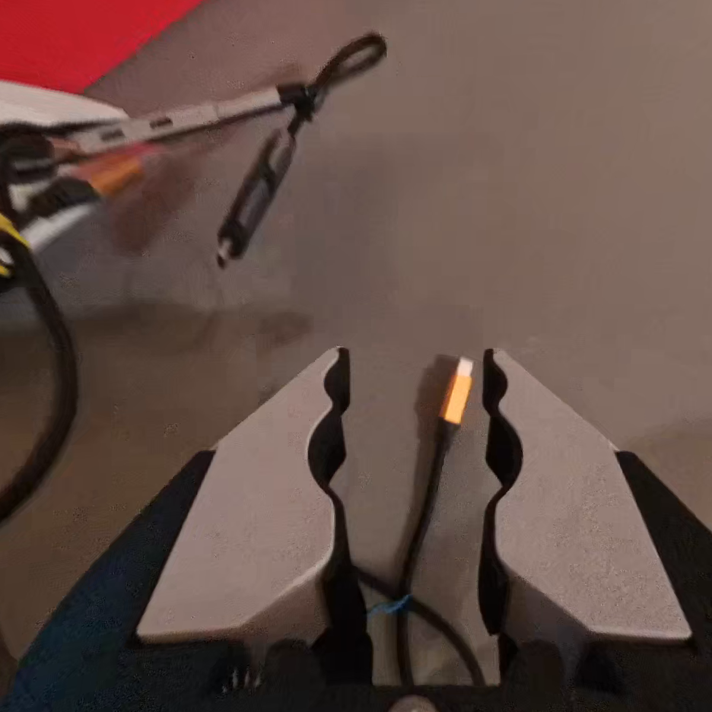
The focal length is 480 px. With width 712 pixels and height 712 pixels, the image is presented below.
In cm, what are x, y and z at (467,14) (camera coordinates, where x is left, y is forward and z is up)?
(-6.1, 25.6, 17.3)

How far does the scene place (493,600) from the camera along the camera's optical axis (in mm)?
70

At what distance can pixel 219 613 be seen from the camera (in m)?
0.07

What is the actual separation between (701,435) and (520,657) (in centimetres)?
17.3

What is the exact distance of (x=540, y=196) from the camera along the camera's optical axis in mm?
221

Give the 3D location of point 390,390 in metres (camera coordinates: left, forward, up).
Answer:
(-0.017, 0.213, -0.017)

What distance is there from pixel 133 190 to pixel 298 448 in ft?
0.75

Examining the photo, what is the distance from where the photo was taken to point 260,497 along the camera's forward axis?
0.278 ft

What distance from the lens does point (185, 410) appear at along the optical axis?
234 mm

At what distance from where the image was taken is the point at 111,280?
0.858 ft

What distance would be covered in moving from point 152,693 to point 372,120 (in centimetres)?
25.3

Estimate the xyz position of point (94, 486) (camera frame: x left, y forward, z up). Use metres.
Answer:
(0.118, 0.234, -0.063)

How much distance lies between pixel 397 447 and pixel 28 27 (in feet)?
0.82

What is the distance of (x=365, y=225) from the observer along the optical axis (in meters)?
0.24

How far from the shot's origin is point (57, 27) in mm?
258

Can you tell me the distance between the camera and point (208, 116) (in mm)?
193
